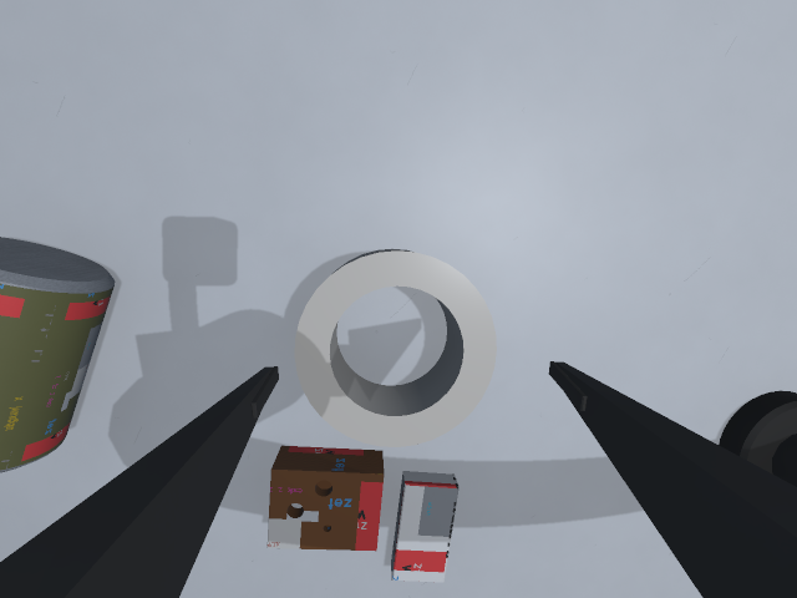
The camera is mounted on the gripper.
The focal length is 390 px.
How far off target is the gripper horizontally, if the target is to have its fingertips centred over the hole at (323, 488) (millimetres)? 118
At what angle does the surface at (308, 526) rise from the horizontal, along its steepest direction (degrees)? 0
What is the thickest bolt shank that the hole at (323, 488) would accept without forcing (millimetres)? 11
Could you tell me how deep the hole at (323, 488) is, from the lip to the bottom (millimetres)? 7
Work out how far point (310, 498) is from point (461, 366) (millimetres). 131
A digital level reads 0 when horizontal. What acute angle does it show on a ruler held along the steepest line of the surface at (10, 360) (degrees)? 41
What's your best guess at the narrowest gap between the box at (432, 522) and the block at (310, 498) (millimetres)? 15
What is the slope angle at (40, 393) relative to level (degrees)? 63
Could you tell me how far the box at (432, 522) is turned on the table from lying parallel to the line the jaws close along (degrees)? 83
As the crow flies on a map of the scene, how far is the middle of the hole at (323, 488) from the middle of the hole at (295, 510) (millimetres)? 24
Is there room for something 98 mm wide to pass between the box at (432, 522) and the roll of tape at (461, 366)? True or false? False.
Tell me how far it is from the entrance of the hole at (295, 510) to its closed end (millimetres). 10
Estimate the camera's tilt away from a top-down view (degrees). 10
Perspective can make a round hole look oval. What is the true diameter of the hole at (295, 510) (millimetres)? 11
